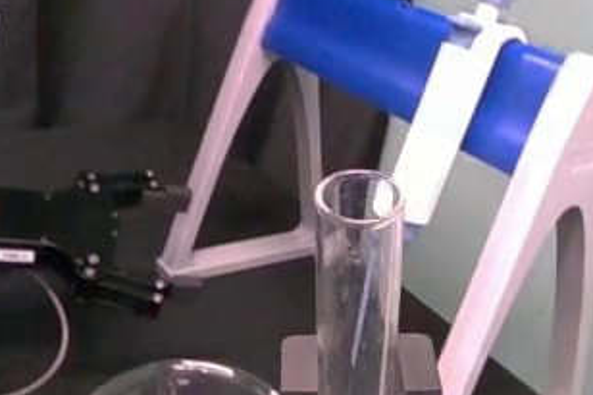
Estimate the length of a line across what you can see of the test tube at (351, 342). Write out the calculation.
Physical span ≈ 1.4 cm
Edges: (318, 342), (395, 342)
Apparent span = 395 - 318 = 77 px
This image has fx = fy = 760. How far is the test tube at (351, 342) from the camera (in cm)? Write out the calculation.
Depth = focal length * physical span / apparent span = 760 * 1.4 / 77 = 13.8 cm
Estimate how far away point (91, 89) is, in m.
0.925
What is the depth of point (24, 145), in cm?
85.0
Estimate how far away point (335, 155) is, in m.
1.127
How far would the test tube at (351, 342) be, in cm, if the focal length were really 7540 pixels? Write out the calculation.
Depth = focal length * physical span / apparent span = 7540 * 1.4 / 77 = 137.1 cm
